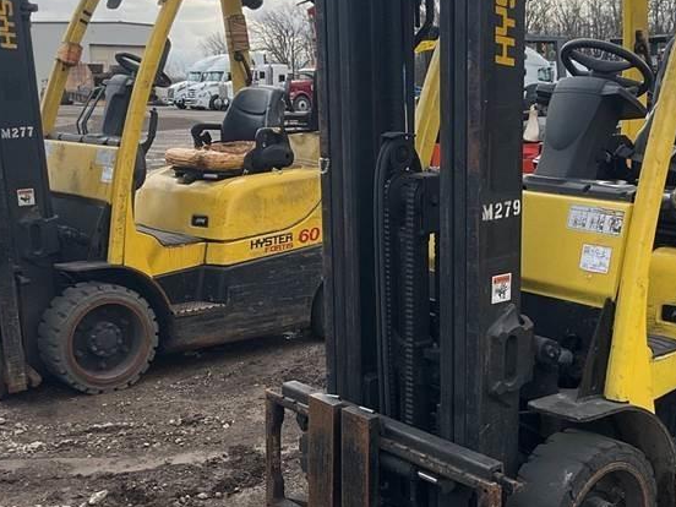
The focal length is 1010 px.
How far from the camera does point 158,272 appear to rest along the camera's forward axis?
6.72 meters

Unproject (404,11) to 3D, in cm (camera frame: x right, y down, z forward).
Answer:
(23, -83, 349)

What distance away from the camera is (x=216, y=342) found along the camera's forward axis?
271 inches

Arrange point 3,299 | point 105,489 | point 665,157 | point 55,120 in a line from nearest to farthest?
point 665,157, point 105,489, point 3,299, point 55,120

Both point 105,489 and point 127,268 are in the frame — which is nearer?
point 105,489

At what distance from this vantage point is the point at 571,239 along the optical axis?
365cm

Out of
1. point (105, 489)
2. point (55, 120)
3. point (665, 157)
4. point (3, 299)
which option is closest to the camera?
point (665, 157)

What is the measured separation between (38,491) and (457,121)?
9.44 ft

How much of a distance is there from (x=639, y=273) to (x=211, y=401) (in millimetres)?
3376

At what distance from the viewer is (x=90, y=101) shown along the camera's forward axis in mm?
7367

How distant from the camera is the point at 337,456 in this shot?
143 inches

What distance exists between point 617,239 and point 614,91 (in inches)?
32.0

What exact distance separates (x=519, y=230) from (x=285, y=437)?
8.21 ft

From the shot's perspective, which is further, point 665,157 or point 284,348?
point 284,348

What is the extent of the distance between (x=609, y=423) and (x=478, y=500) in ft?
2.14

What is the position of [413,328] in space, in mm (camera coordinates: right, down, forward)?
(264, 263, 3517)

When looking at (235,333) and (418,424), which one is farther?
(235,333)

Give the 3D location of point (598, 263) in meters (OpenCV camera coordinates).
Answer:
(0.93, 0.04, 3.54)

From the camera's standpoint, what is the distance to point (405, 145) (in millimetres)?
3486

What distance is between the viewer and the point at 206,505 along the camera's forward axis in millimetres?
4593

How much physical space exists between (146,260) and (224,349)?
103 centimetres

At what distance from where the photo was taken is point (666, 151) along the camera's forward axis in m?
3.33

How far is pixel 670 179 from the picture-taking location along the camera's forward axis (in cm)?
427
